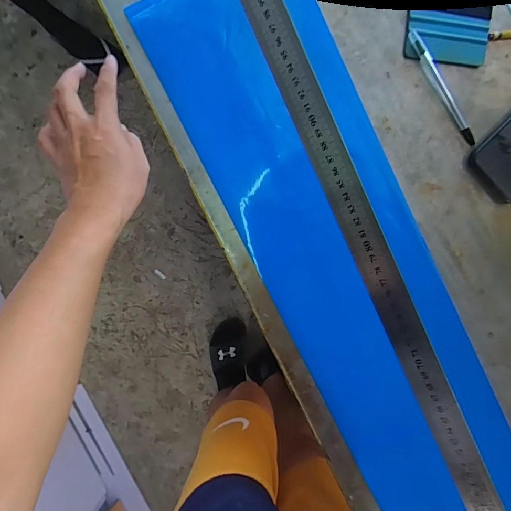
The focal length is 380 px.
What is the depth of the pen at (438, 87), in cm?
44.5
